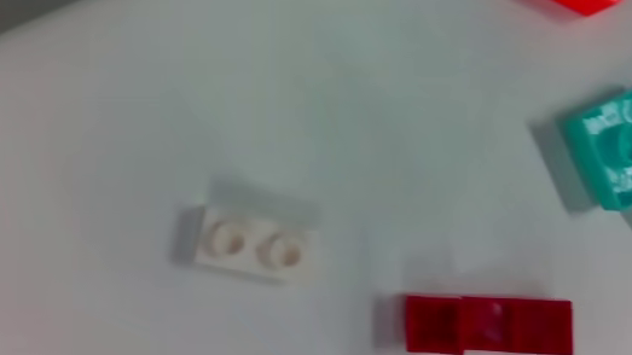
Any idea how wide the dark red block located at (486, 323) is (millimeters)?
15 mm.
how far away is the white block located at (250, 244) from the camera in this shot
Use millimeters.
200 mm.
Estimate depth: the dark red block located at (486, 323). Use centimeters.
21.6 cm.
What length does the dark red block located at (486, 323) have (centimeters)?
3.2 cm.
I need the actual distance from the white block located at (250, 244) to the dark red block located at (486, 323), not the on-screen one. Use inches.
2.9 in.
